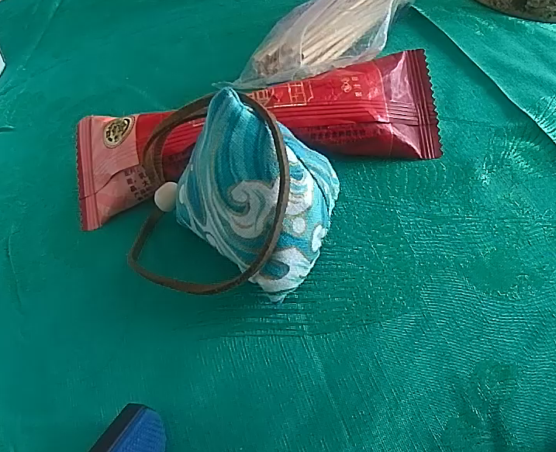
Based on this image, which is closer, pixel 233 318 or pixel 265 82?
pixel 233 318

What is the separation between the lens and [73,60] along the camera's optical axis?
0.874 ft

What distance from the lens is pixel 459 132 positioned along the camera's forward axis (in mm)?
174

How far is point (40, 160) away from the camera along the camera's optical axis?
0.201 meters

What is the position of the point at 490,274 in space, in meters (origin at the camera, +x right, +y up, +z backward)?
(0.062, -0.014, -0.129)

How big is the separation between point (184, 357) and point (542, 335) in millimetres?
99

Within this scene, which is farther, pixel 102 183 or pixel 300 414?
pixel 102 183

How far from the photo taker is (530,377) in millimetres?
106

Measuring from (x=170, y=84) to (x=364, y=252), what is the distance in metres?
0.138

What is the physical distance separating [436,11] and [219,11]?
13.2 centimetres

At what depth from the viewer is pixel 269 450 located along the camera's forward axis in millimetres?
106

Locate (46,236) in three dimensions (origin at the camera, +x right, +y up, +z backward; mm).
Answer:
(-89, -2, -166)

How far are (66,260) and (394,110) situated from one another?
4.97 inches

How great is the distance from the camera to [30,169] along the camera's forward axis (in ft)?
0.648

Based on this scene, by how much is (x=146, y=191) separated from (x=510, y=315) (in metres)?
0.124

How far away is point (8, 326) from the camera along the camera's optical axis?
0.467 ft

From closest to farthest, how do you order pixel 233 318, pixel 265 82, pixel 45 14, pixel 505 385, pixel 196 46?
pixel 505 385 → pixel 233 318 → pixel 265 82 → pixel 196 46 → pixel 45 14

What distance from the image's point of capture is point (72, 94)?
0.773 ft

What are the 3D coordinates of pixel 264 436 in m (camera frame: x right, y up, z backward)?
(-0.005, -0.051, -0.108)

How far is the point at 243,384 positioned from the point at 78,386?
0.164 feet

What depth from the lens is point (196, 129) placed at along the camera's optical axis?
0.151 metres

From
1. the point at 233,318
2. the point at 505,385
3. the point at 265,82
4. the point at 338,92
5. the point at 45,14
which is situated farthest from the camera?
the point at 45,14

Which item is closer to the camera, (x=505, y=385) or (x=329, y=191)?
(x=505, y=385)
